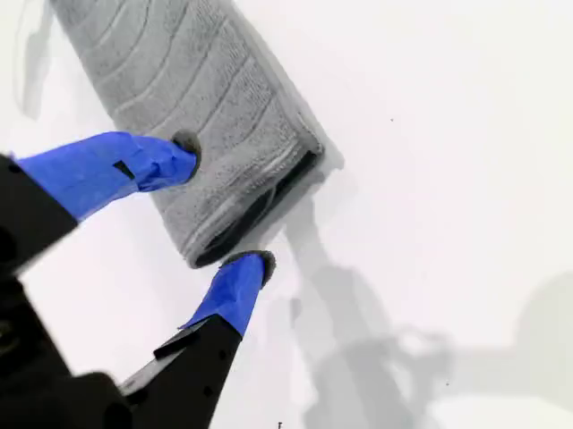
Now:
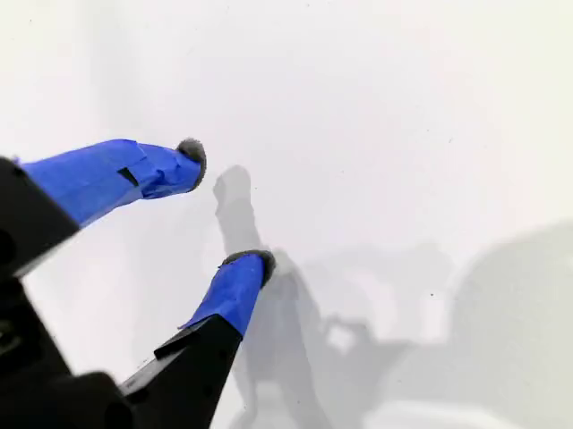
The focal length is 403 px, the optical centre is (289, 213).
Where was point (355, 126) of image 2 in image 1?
[340, 261]
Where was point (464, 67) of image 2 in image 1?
[400, 212]
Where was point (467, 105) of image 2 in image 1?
[411, 236]
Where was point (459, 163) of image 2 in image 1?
[419, 275]
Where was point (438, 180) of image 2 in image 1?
[409, 289]
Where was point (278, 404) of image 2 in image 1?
out of view
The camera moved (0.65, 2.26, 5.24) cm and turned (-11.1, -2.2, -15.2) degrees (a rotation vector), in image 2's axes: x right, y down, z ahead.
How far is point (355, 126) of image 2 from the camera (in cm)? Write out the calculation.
In image 1: (340, 261)
Lens distortion: small
With the camera's turn undone = (340, 261) rotated by (11.1, 2.2, 15.2) degrees = (351, 197)
Parallax in y = 197 − 126 = 71 px
Pixels from centre = 197 − 213 = -16 px
Depth = (focal length × move down − pixels from centre × move ahead) / parallax = (403 × 2.26 − (-16) × 5.24) / 71 = (910.78 − (-83.84)) / 71 = 994.62 / 71 = 14.0 cm
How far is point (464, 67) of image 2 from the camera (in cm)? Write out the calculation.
In image 1: (400, 212)
Lens distortion: small
With the camera's turn undone = (400, 212) rotated by (11.1, 2.2, 15.2) degrees = (425, 166)
Parallax in y = 166 − 67 = 99 px
Pixels from centre = 166 − 213 = -47 px
Depth = (focal length × move down − pixels from centre × move ahead) / parallax = (403 × 2.26 − (-47) × 5.24) / 99 = (910.78 − (-246.28)) / 99 = 1157.06 / 99 = 11.7 cm
